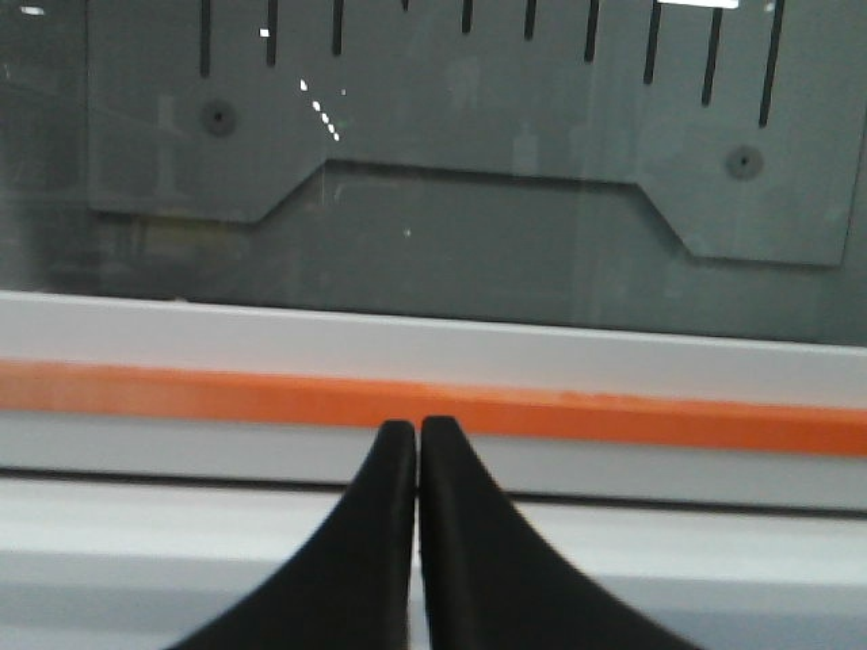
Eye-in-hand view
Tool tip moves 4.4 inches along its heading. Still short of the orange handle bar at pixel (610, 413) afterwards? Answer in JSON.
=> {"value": true}
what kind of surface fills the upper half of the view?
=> a dark grey-green, glossy panel
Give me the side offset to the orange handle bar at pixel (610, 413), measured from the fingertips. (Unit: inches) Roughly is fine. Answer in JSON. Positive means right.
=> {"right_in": 4}
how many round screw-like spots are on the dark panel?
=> two
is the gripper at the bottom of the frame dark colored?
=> Yes, it's black or very dark.
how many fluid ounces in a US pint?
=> 16 fluid ounces
